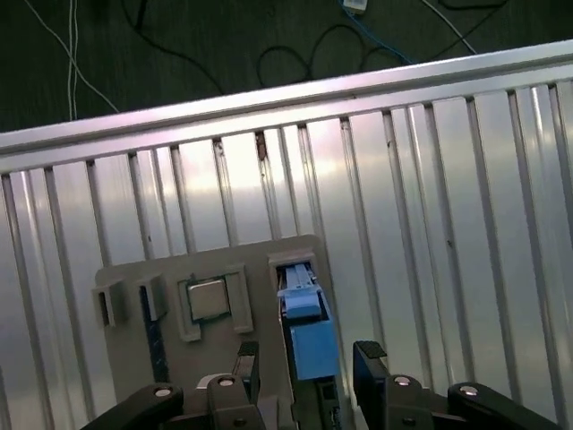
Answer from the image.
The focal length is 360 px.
**Question:** What's the grasp width for the small square chip in inches?
**Answer:** ~1.2 inches

**Question:** Work out whether the disk or the small square chip is the more distant one.
**Answer:** the small square chip

**Question:** Give me the direct distance from the small square chip @ (208, 298) to the disk @ (305, 313). (in inches)
**Answer:** ~6.5 inches

